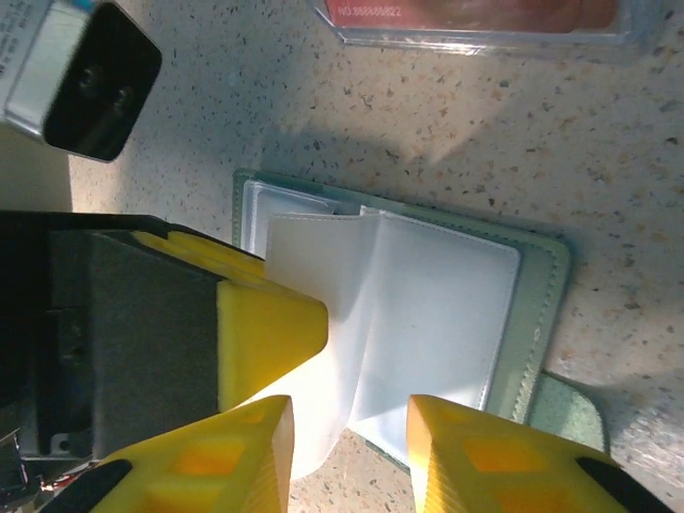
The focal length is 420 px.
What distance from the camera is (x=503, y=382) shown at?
13.5cm

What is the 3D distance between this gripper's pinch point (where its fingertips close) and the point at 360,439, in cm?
10.6

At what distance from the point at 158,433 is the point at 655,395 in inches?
5.18

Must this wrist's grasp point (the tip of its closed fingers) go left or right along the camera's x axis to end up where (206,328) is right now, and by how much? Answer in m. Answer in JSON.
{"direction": "left", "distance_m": 0.035}

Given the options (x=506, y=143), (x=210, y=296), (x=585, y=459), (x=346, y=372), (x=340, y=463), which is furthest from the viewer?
(x=340, y=463)

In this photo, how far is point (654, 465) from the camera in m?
0.112

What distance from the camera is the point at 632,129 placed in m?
0.105

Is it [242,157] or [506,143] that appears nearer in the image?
[506,143]

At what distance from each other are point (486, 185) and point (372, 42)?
7.0 cm

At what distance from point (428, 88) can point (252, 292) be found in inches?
3.59

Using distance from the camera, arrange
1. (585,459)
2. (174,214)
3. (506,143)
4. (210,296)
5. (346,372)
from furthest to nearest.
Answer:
(174,214) → (346,372) → (506,143) → (210,296) → (585,459)

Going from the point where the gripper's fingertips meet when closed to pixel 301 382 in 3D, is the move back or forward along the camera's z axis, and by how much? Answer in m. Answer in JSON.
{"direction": "forward", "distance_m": 0.049}

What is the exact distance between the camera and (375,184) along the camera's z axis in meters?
0.163

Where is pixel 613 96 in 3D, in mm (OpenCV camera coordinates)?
(70, -42, 107)

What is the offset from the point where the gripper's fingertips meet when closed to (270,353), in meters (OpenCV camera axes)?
(-0.021, -0.009, 0.021)

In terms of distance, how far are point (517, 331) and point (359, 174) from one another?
8.3 cm

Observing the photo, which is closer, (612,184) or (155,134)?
(612,184)

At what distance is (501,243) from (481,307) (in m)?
0.021

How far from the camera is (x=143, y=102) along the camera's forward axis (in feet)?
0.479

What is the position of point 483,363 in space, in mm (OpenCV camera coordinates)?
(46, 34, 137)

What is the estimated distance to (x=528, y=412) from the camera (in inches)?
5.25

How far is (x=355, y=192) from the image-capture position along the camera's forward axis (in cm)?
16.8

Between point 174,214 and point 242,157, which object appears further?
point 174,214

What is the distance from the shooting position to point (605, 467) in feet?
0.197

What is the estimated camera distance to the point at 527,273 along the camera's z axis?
128mm

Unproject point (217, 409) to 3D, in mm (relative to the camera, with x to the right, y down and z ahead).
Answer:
(-32, 38, 107)

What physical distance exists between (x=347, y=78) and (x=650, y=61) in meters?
0.100
